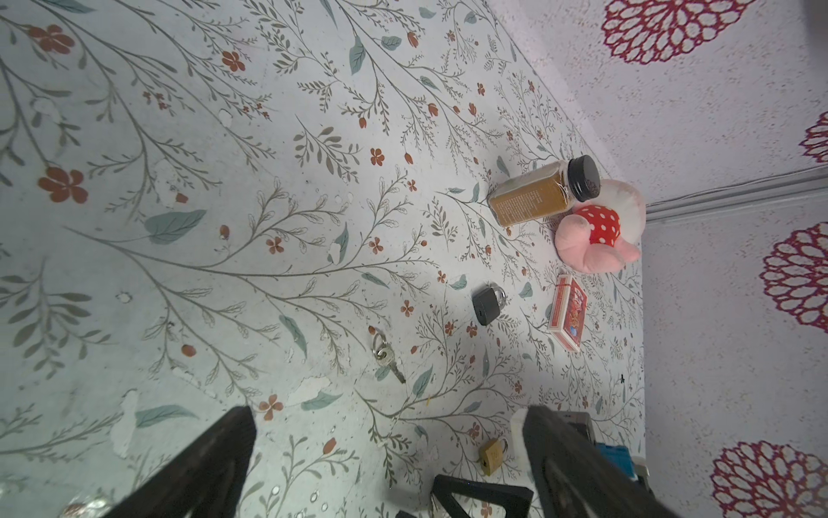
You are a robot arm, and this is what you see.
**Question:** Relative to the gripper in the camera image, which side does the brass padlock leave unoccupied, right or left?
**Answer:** Left

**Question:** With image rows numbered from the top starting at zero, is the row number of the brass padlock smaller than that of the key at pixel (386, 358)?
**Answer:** No

